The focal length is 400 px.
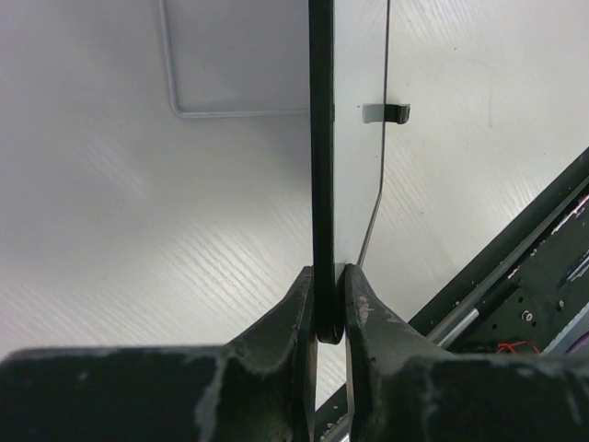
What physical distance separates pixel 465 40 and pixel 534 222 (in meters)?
0.20

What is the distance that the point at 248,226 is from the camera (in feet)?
0.98

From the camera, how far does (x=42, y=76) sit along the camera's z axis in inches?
9.74

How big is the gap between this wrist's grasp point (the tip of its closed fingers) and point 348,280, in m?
0.03

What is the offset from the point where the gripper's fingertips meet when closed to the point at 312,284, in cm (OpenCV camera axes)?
(-0.9, -0.1, -3.1)

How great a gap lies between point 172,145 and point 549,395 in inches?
10.69

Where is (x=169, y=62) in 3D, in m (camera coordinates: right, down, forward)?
(-0.078, -0.101, 0.262)

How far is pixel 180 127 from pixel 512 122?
0.946ft

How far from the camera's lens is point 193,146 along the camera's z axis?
27.8 centimetres

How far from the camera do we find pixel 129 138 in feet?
0.87

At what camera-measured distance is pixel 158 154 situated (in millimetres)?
273

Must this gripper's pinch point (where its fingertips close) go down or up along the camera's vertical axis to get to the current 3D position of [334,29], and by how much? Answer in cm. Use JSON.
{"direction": "up", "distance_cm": 6.8}

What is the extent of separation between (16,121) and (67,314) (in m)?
0.12

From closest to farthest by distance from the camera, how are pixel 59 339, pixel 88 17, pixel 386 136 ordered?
1. pixel 88 17
2. pixel 59 339
3. pixel 386 136

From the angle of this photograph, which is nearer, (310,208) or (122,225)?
(122,225)

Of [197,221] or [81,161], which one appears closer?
[81,161]

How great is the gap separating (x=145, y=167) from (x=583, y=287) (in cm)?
46.6

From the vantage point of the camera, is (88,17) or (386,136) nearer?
(88,17)

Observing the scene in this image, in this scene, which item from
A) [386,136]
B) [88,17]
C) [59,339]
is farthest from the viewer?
[386,136]

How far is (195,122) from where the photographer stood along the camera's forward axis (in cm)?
27.5

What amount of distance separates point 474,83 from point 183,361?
36.0 centimetres

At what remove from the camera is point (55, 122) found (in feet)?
0.83

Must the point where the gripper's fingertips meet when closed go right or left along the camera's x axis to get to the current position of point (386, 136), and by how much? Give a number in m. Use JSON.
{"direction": "right", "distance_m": 0.060}

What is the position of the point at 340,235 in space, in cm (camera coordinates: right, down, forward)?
(1.5, 0.5, 12.4)

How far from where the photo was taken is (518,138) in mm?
356

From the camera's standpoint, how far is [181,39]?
0.26 m

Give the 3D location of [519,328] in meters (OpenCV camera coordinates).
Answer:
(0.236, 0.113, 0.392)
